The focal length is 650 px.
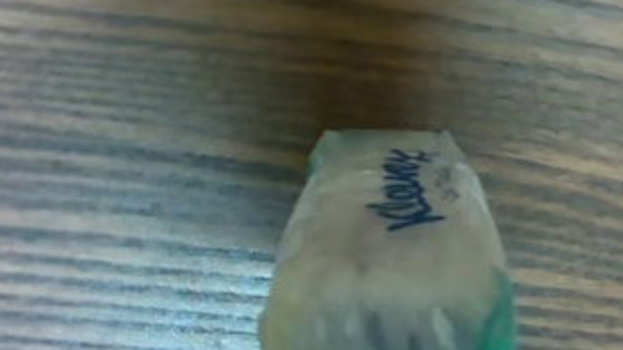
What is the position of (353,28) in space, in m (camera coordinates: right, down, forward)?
(0.007, -0.023, 0.103)

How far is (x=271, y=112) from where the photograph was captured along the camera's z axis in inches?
4.27

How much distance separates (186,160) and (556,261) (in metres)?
0.068

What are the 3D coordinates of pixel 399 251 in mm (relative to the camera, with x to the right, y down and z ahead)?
(9, 8, 68)

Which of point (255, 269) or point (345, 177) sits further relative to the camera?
point (255, 269)

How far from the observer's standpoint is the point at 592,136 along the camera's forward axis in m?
0.106

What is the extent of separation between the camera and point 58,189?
11.5 centimetres

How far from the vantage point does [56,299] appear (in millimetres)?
122

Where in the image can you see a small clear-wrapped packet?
(389,297)

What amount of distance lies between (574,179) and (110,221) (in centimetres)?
8.0

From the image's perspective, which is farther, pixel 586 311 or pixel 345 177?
pixel 586 311

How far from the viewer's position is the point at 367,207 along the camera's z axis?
7.6cm

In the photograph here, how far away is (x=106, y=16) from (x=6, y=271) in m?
0.048

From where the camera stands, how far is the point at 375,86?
10.6 centimetres

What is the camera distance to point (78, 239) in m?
0.118

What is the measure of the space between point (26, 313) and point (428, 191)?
80mm

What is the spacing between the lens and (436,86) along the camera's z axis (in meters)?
0.105

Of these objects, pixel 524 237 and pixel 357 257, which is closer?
pixel 357 257
